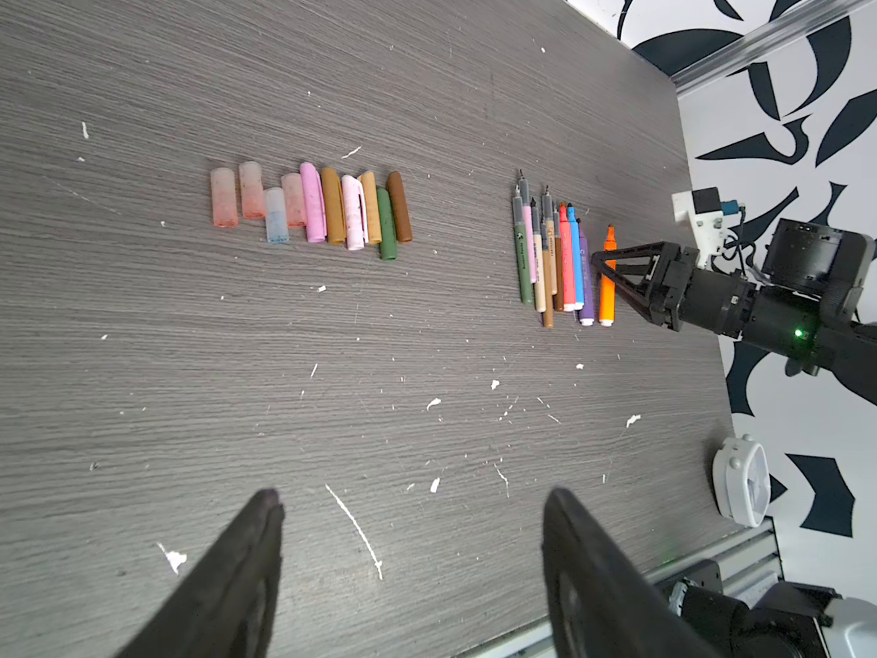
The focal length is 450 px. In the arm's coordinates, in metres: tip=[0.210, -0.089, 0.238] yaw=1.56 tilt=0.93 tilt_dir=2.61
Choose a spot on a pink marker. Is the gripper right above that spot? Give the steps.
Pink marker: pixel (315, 215)
Going straight down, the gripper lands at: (196, 449)
Offset right in the picture: about 0.062 m
Offset up in the picture: about 0.156 m
Picture right, in the arm's axes = (cos(yaw), sin(yaw)) = (cos(1.56), sin(1.56)) = (0.011, 1.000)
Picture up, in the arm's axes = (-sin(yaw), cos(yaw)) = (-1.000, 0.011)
Move = offset right * picture right + offset up * picture up = 0.062 * (0.011, 1.000) + 0.156 * (-1.000, 0.011) = (-0.155, 0.064) m
Goal = tip + move = (0.210, -0.089) + (-0.155, 0.064) = (0.055, -0.025) m
Length of the move = sqrt((-0.155)^2 + 0.064^2) = 0.168 m
Lined up (within 0.02 m)? 0.168 >= 0.02, so no
